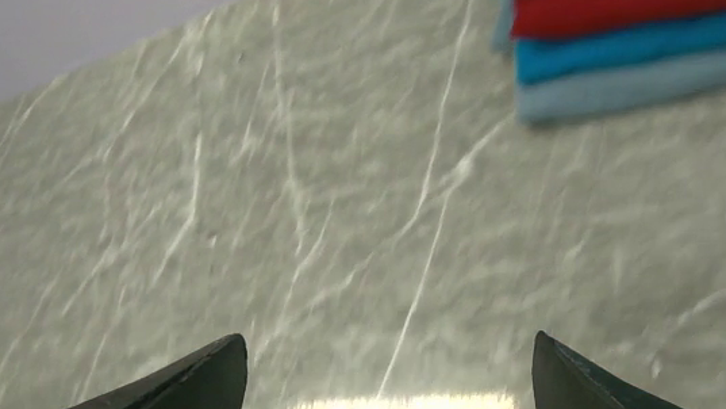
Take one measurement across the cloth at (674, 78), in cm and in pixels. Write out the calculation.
Actual span ≈ 2.4 cm
Edge pixels: (670, 58), (679, 96)
Span in pixels = √((679 - 670)² + (96 - 58)²) = 39 px
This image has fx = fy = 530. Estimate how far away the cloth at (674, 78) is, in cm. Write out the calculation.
Distance from the camera = focal length · actual span / span in pixels = 530 · 2.4 / 39 = 32.6 cm
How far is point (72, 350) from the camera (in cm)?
50.4
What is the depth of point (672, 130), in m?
0.328
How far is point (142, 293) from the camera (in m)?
0.487
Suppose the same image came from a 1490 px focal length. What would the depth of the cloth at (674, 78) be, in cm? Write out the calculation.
Distance from the camera = focal length · actual span / span in pixels = 1490 · 2.4 / 39 = 91.7 cm
